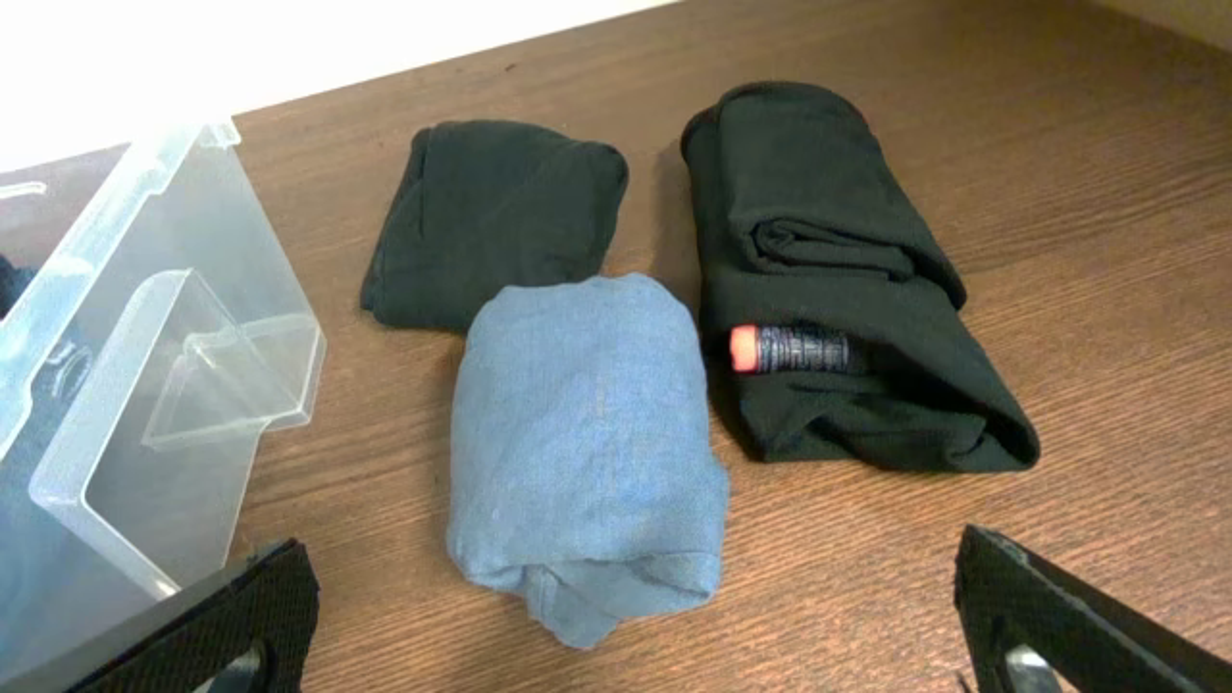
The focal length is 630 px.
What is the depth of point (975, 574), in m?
0.083
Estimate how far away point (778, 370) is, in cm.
24.5
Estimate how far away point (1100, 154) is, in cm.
36.6
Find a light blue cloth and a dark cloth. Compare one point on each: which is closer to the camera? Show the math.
Light blue cloth: pixel (588, 507), depth ≈ 18.3 cm
Dark cloth: pixel (819, 251), depth ≈ 25.9 cm
Depths: 18.3 < 25.9
Closer to the camera: light blue cloth
